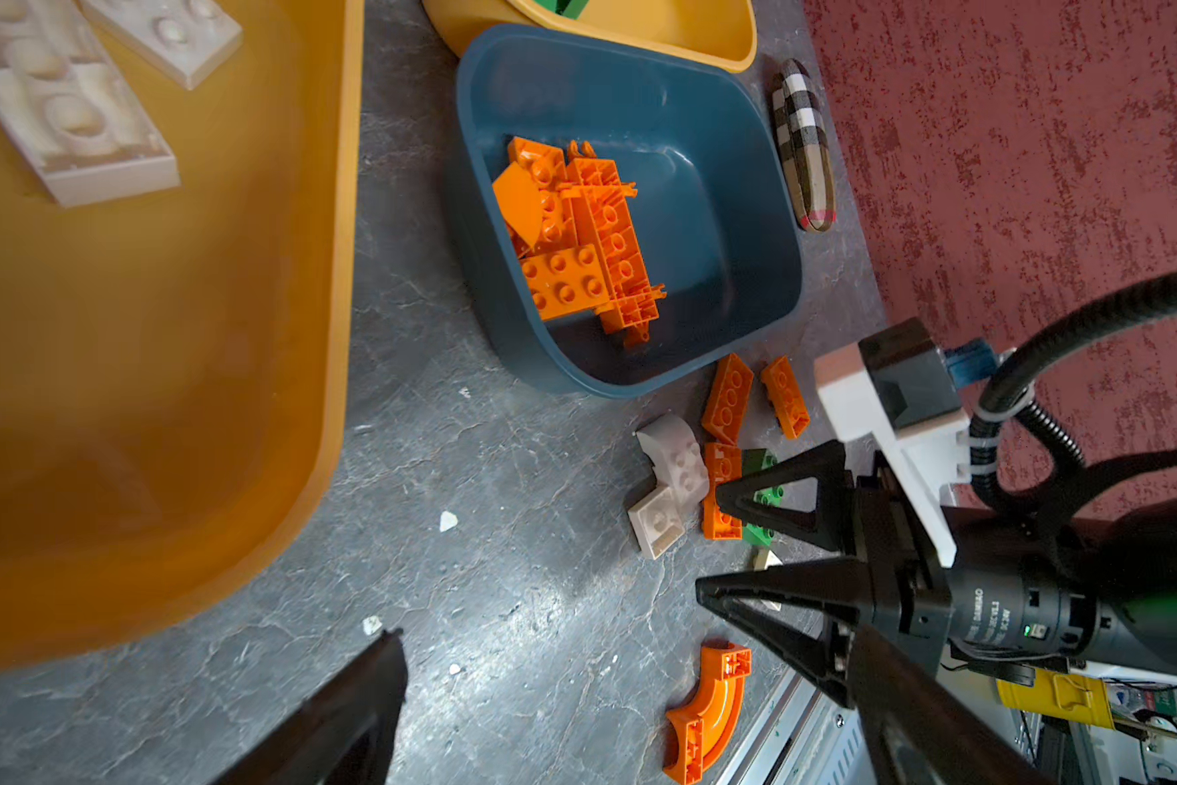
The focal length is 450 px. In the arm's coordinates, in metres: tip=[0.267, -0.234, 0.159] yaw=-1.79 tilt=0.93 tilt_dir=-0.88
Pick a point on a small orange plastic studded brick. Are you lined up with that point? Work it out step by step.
Small orange plastic studded brick: pixel (728, 399)
Where the gripper would land if lowered straight down: (424, 571)
Gap right in the picture: about 0.214 m
Gap up in the picture: about 0.103 m
Picture right, in the arm's axes = (cos(yaw), sin(yaw)) = (cos(-1.79), sin(-1.79)) = (-0.217, -0.976)
Picture up, in the arm's axes = (-sin(yaw), cos(yaw)) = (0.976, -0.217)
Move = gap right * picture right + gap up * picture up = 0.214 * (-0.217, -0.976) + 0.103 * (0.976, -0.217) = (0.054, -0.231) m
Goal = tip + move = (0.267, -0.234) + (0.054, -0.231) = (0.321, -0.465) m
Length of the move = sqrt(0.054^2 + (-0.231)^2) = 0.237 m
Lined up (within 0.02 m)? 0.237 >= 0.02, so no
